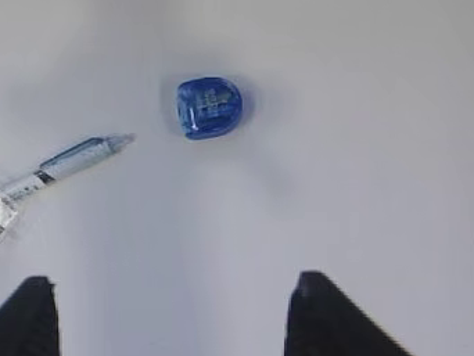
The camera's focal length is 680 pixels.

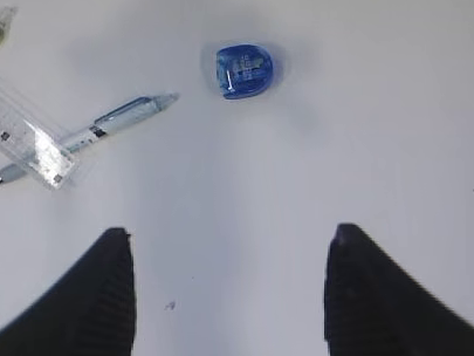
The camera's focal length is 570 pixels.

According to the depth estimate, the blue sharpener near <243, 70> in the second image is 40.3 centimeters from the camera.
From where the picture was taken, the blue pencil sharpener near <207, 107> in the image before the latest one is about 42.1 centimeters away.
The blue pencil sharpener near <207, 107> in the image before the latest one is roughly 4.1 centimeters across.
